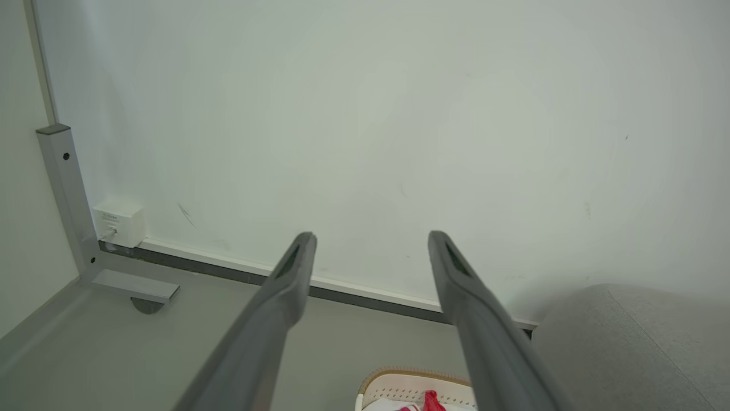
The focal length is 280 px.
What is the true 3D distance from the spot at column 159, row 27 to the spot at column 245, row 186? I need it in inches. 12.7 inches.
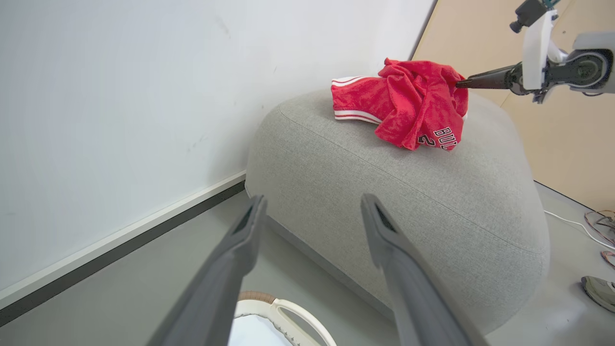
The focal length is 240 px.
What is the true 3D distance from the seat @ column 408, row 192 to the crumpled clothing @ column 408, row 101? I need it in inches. 5.8 inches.
